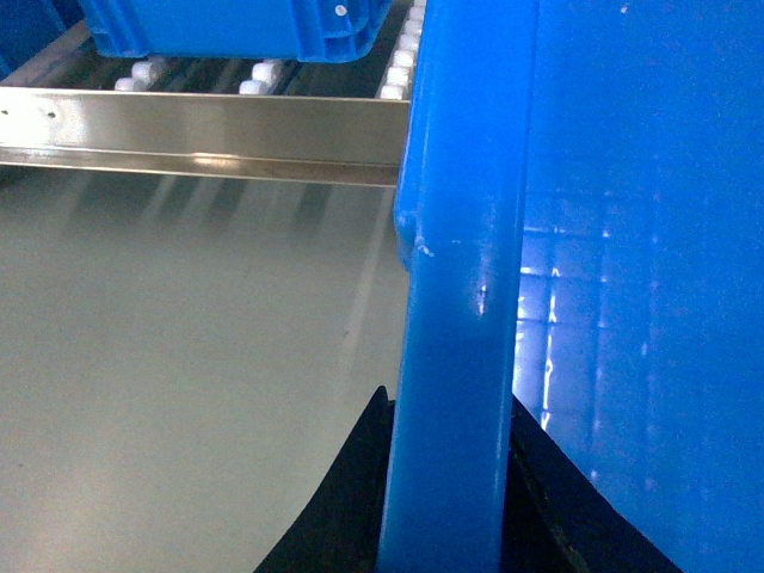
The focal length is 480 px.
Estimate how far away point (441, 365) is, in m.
0.07
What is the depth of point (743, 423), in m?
0.20
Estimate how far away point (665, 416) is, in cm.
20.5
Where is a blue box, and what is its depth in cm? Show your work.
Position in the image: (306, 30)
Edge pixels: (92, 31), (377, 31)
Size in the image = 377 - 92 = 285 px
Actual size ≈ 32.2 cm
Distance from the camera = focal length × actual size / size in the image = 480 × 32.2 / 285 = 54.2 cm
